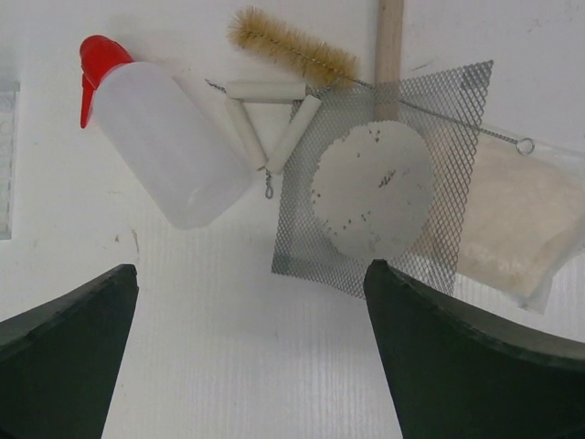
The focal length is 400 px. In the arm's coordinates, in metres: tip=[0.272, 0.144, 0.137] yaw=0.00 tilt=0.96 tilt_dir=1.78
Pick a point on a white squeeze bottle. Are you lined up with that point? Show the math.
White squeeze bottle: pixel (189, 171)
Going straight down, the gripper lands at: (302, 257)
Error right in the picture ≈ -0.058 m
Error up in the picture ≈ 0.052 m
Picture right, in the arm's axes = (cos(yaw), sin(yaw)) = (cos(0.00), sin(0.00)) = (1.000, 0.000)
Picture up, in the arm's axes = (-sin(yaw), cos(yaw)) = (0.000, 1.000)
Move = error right × picture right + error up × picture up = -0.058 × (1.000, 0.000) + 0.052 × (0.000, 1.000) = (-0.058, 0.052) m
New position = tip + move = (0.272, 0.144) + (-0.058, 0.052) = (0.214, 0.196) m
Length of the move = √((-0.058)² + 0.052²) = 0.078 m
Lined up (within 0.02 m)? 0.078 ≥ 0.02, so no
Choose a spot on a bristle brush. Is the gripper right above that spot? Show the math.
Bristle brush: pixel (262, 34)
Going straight down, the gripper lands at: (302, 257)
Error right in the picture ≈ -0.022 m
Error up in the picture ≈ 0.148 m
Picture right, in the arm's axes = (cos(yaw), sin(yaw)) = (cos(0.00), sin(0.00)) = (1.000, 0.000)
Picture up, in the arm's axes = (-sin(yaw), cos(yaw)) = (0.000, 1.000)
Move = error right × picture right + error up × picture up = -0.022 × (1.000, 0.000) + 0.148 × (0.000, 1.000) = (-0.022, 0.148) m
New position = tip + move = (0.272, 0.144) + (-0.022, 0.148) = (0.250, 0.292) m
Length of the move = √((-0.022)² + 0.148²) = 0.150 m
Lined up (within 0.02 m)? 0.150 ≥ 0.02, so no
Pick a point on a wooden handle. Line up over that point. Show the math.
Wooden handle: pixel (388, 22)
Going straight down, the gripper lands at: (302, 257)
Error right in the picture ≈ 0.056 m
Error up in the picture ≈ 0.140 m
Picture right, in the arm's axes = (cos(yaw), sin(yaw)) = (cos(0.00), sin(0.00)) = (1.000, 0.000)
Picture up, in the arm's axes = (-sin(yaw), cos(yaw)) = (0.000, 1.000)
Move = error right × picture right + error up × picture up = 0.056 × (1.000, 0.000) + 0.140 × (0.000, 1.000) = (0.056, 0.140) m
New position = tip + move = (0.272, 0.144) + (0.056, 0.140) = (0.328, 0.284) m
Length of the move = √(0.056² + 0.140²) = 0.151 m
Lined up to begin with (within 0.02 m)? 0.151 ≥ 0.02, so no
